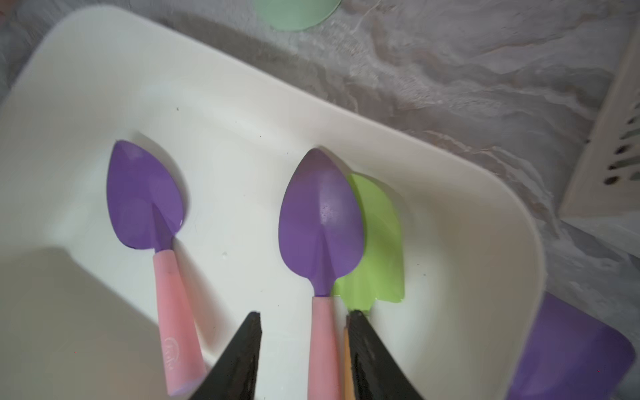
The nearer to the camera, of the spot at (x=244, y=276) and the spot at (x=315, y=342), is the spot at (x=315, y=342).
The distance between the camera and the spot at (x=407, y=84) comes out to 21.6 centimetres.
The estimated depth of the spot at (x=112, y=94) from the camera is 21.5 centimetres.
From the look of it, the spot at (x=67, y=183) is 21.9 centimetres from the camera.
From the spot at (x=407, y=84) to the spot at (x=244, y=276) it is 22.9 centimetres.
